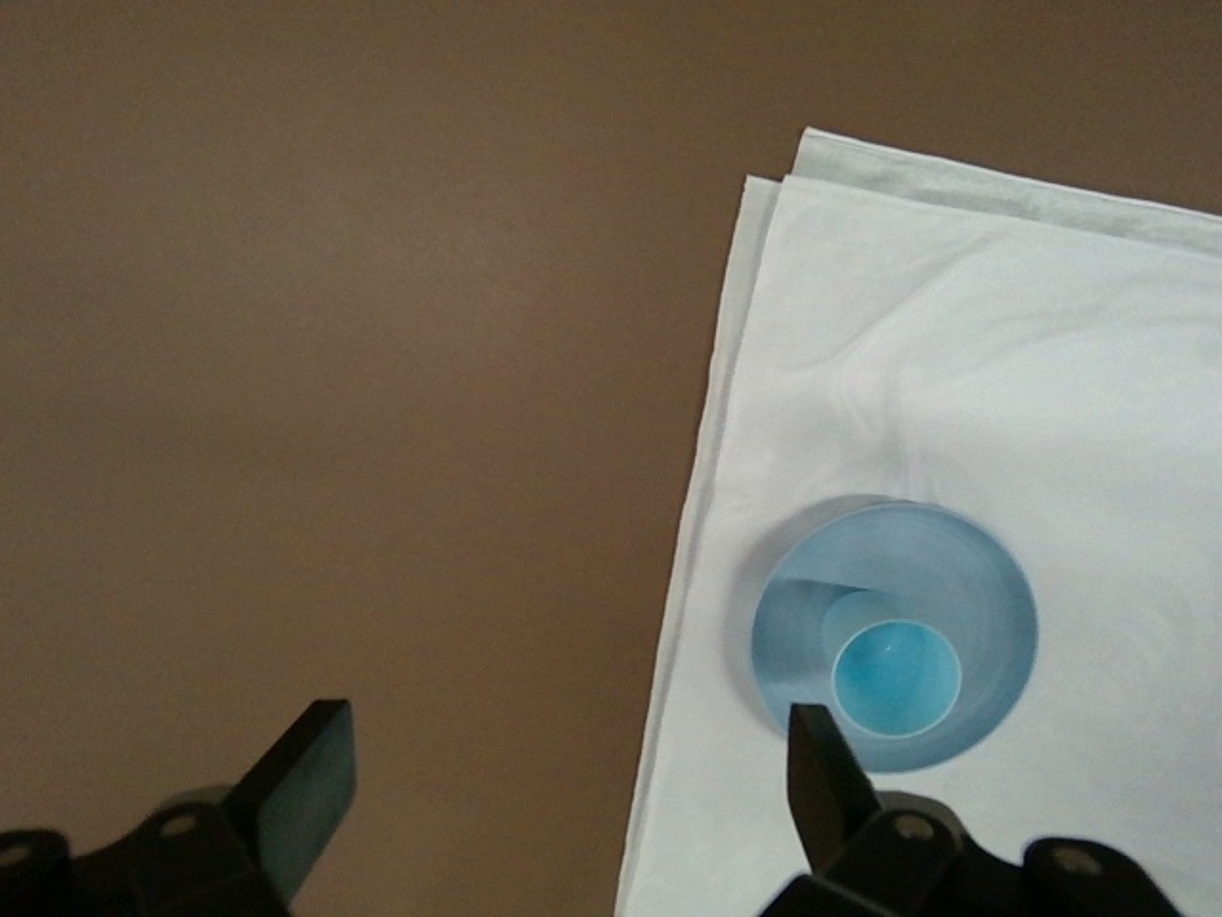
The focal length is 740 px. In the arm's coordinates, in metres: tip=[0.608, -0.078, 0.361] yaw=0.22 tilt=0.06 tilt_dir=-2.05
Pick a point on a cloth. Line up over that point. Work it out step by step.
Cloth: at (986, 344)
Going straight down, the gripper lands at: (623, 486)
Error right in the picture ~ 0.245 m
Error up in the picture ~ 0.093 m
Picture right, in the arm's axes = (cos(yaw), sin(yaw)) = (cos(0.22), sin(0.22)) = (0.976, 0.218)
Picture up, in the arm's axes = (-sin(yaw), cos(yaw)) = (-0.218, 0.976)
Move = error right * picture right + error up * picture up = 0.245 * (0.976, 0.218) + 0.093 * (-0.218, 0.976) = (0.219, 0.144) m
Goal = tip + move = (0.608, -0.078) + (0.219, 0.144) = (0.827, 0.066) m
Length of the move = sqrt(0.219**2 + 0.144**2) = 0.262 m
Lined up before the move (within 0.02 m)? 0.262 >= 0.02, so no
